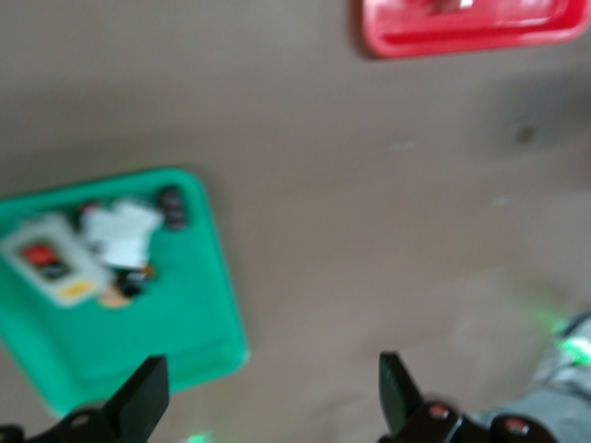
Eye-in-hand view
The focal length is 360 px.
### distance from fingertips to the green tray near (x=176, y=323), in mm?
395 mm

